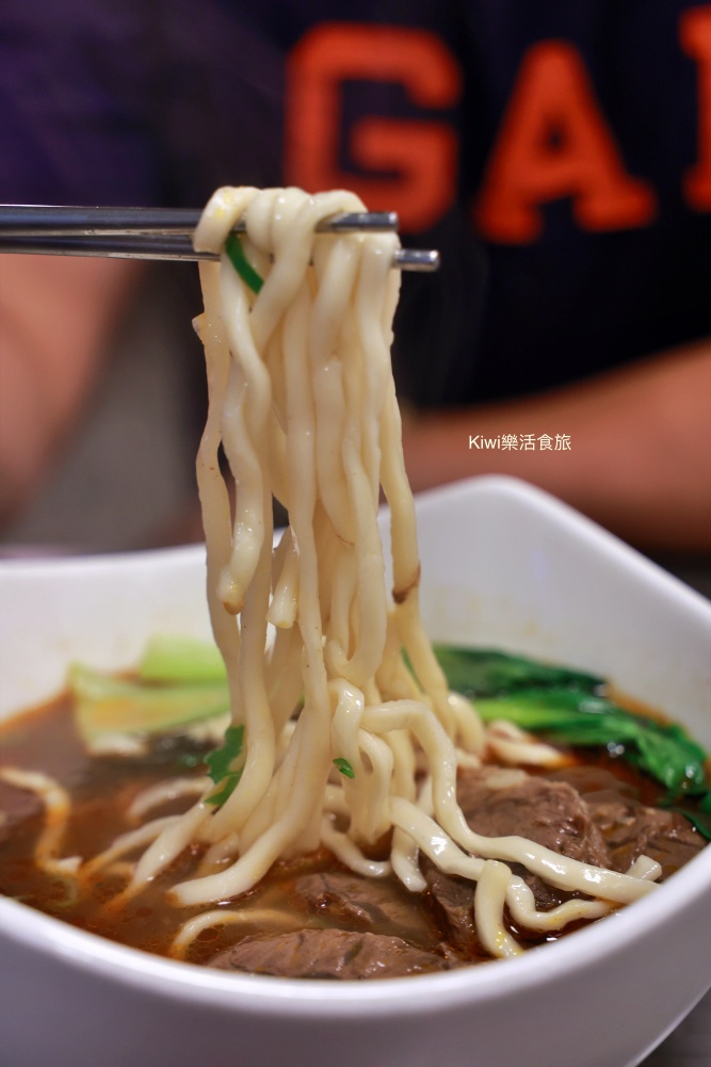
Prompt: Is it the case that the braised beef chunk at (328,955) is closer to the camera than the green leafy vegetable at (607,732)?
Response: yes

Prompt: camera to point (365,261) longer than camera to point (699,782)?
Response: no

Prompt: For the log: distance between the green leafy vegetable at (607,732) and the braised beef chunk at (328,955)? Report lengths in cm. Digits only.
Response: 12.0

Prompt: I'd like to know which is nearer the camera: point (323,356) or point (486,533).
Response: point (323,356)

